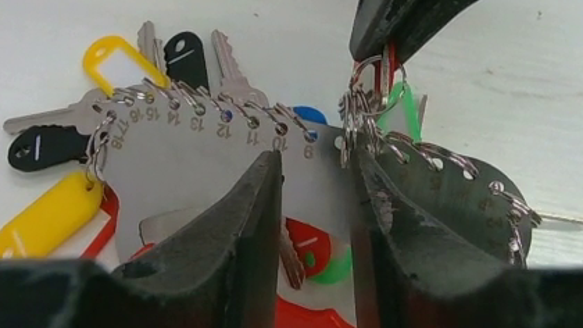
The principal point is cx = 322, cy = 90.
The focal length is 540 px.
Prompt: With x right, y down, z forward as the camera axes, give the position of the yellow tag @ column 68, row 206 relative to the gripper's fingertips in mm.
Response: -94, 25, 55

